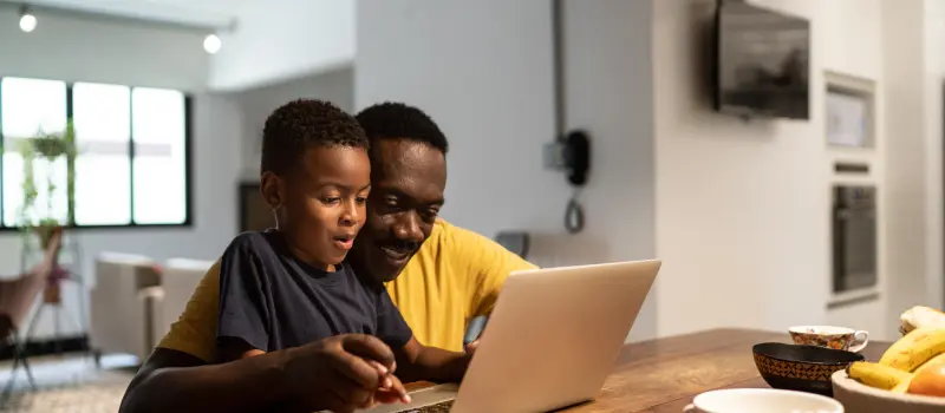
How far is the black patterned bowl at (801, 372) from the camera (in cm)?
118.2
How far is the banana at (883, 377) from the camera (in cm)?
97.8
